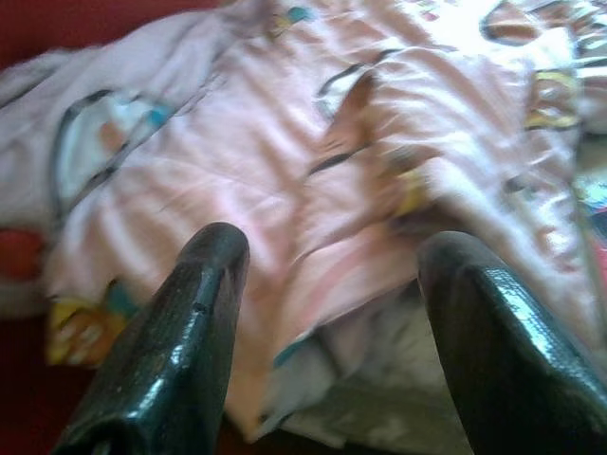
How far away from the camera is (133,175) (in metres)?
0.368

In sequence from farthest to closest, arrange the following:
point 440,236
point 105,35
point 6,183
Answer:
point 105,35 → point 6,183 → point 440,236

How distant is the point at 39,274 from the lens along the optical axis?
34.5 cm

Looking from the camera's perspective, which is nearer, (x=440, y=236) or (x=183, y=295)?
(x=183, y=295)

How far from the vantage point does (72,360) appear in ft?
1.065

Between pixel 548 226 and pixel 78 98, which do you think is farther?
pixel 78 98

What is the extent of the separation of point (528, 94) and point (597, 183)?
0.101 meters

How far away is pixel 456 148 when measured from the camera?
0.265m

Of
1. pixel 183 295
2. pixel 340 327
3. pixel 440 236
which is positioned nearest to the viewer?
pixel 183 295

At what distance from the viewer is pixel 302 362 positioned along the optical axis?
0.242 metres

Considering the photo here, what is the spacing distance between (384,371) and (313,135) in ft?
0.781

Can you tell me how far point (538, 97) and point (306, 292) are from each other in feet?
0.931

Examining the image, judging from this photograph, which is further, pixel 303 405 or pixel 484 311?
pixel 303 405

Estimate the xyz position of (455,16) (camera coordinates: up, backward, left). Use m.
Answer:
(0.342, -0.616, -0.248)

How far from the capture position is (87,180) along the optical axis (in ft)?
1.163

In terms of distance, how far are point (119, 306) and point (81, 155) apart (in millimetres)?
147

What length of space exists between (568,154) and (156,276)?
36.4 cm

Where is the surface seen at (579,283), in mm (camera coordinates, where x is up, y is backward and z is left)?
(-39, -257, -187)

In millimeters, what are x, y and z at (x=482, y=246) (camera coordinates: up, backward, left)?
(-5, -86, -41)

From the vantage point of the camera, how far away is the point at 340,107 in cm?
39.3

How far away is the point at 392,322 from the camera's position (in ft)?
0.940

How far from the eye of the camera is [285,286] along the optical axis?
0.267 metres

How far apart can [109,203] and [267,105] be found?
204 millimetres
